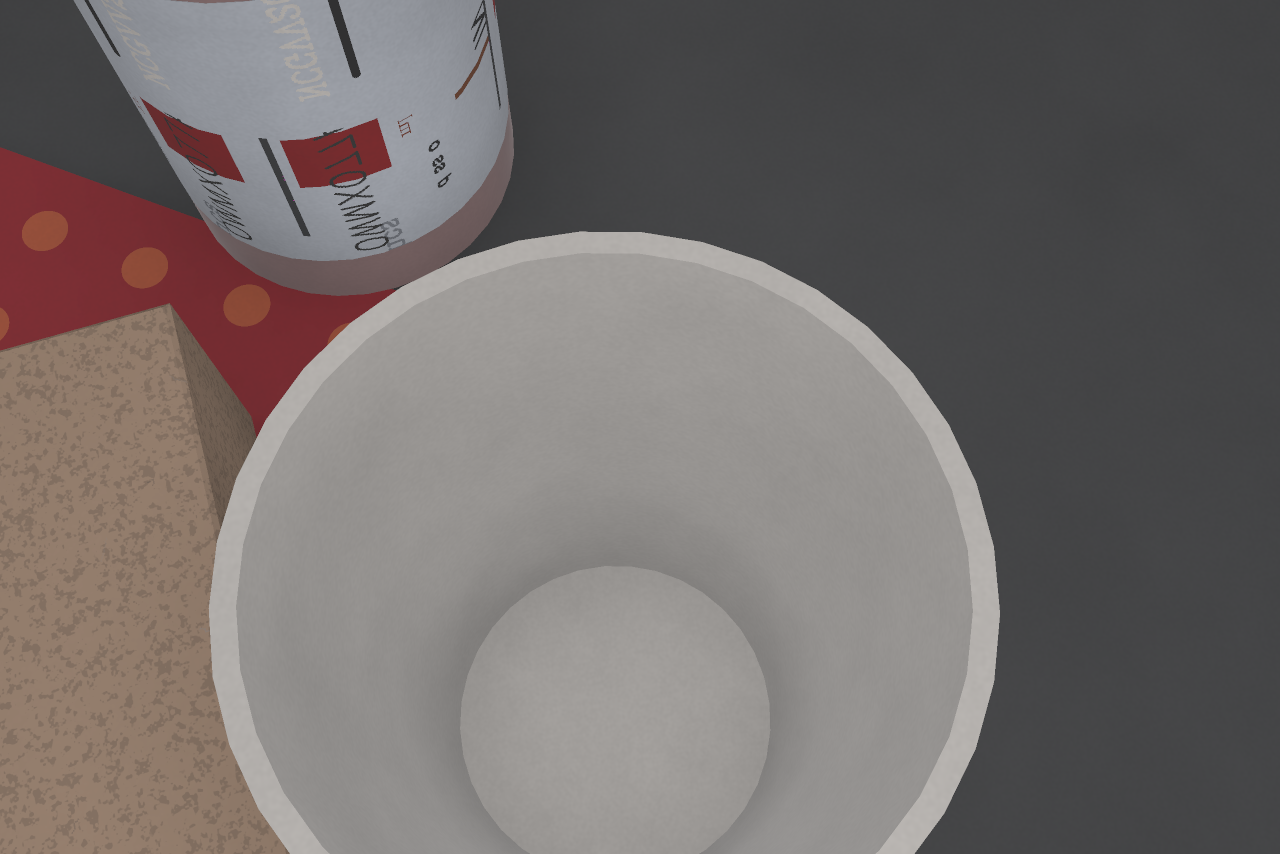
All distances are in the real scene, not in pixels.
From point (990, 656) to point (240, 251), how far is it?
0.585 feet

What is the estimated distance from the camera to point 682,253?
0.165m

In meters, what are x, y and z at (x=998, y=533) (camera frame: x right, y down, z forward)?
(0.069, 0.020, 0.258)

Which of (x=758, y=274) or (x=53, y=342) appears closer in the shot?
(x=758, y=274)

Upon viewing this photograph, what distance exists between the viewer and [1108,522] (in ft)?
0.851

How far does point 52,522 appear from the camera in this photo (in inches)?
7.96

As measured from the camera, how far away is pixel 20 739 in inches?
7.51

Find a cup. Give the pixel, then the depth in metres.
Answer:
[604, 570], 0.251 metres

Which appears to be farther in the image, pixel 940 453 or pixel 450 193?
pixel 450 193

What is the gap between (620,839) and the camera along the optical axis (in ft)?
0.768

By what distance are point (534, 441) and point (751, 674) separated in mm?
69

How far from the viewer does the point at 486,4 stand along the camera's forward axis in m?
0.234

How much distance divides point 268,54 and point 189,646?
88mm

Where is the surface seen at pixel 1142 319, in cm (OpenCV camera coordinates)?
(10.2, -2.2, 27.5)

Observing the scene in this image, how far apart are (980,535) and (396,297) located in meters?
0.074

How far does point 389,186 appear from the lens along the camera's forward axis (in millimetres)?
241

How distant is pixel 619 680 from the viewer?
9.60 inches

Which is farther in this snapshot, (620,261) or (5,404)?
(5,404)
